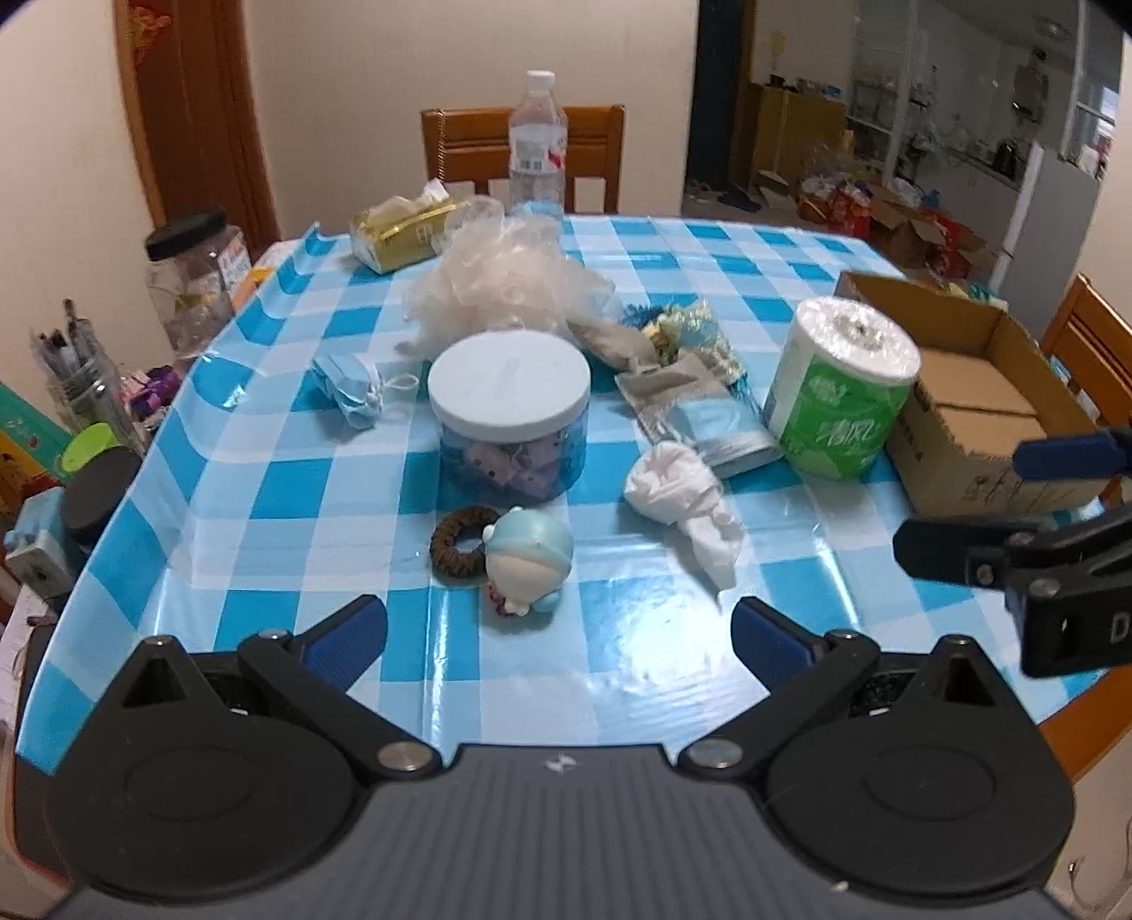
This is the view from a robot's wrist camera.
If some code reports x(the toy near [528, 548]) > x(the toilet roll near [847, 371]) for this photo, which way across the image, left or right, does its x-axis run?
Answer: left
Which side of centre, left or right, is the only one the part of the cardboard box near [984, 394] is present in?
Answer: right
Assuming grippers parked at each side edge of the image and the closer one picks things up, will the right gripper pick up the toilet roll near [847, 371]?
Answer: yes
